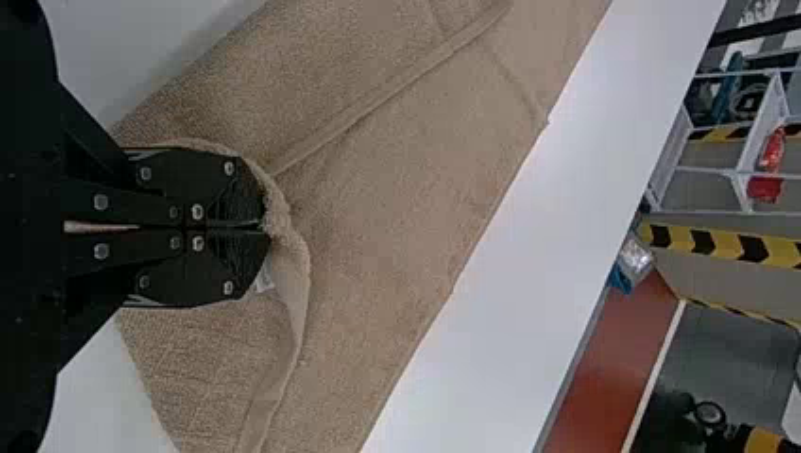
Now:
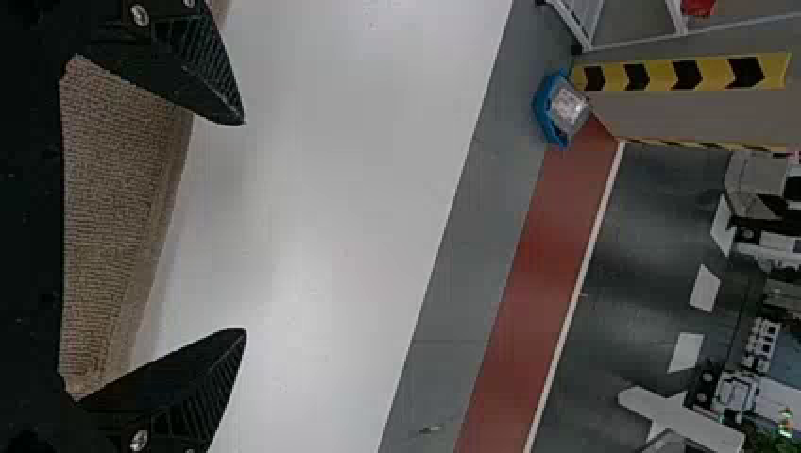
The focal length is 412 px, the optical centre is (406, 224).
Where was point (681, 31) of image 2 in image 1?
[746, 210]
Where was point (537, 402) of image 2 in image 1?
out of view
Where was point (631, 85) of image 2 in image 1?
[697, 249]
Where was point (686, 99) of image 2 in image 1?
[751, 270]
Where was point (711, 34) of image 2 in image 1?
[776, 218]
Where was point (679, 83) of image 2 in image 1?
[745, 255]
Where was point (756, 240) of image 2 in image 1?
out of view
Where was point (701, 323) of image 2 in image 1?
out of view
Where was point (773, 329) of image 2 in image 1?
out of view
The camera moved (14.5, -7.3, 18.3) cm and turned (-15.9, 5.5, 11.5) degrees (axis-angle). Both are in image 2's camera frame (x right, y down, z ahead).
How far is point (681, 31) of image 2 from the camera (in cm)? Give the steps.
In image 1: (746, 210)
Lens distortion: small
Corrected for the turn = (746, 210) rotated by (15.9, -5.5, -11.5) degrees = (684, 32)
Disparity in x = 684 − 681 = 3 px, too small to triangulate
Depth ≈ 157.1 cm
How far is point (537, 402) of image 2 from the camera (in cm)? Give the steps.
In image 1: out of view, so can't triangulate
Depth ≈ 256.4 cm
